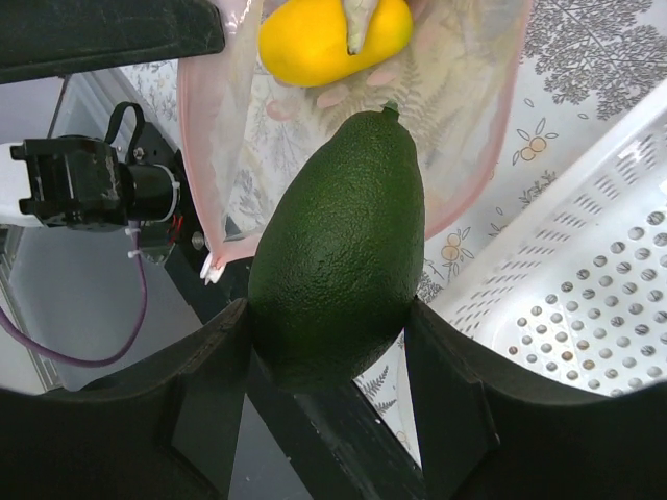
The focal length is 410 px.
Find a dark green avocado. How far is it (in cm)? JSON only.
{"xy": [339, 251], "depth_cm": 11.5}
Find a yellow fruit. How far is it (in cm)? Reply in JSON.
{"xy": [318, 35], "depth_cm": 27.8}
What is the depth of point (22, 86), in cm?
58.9
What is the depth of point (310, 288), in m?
0.12
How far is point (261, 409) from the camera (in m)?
0.42
